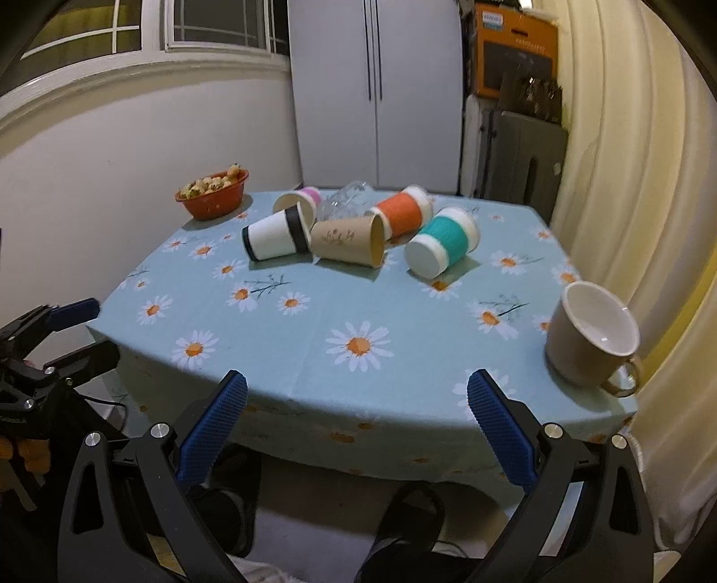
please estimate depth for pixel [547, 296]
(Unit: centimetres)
about 30.3 cm

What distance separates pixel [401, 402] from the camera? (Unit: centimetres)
about 21.9 cm

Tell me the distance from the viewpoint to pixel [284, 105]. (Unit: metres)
about 1.321 m

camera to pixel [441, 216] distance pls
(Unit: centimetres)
about 33.6 cm

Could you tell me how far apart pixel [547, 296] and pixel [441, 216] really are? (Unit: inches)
about 7.1 in

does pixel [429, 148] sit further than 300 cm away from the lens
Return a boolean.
false

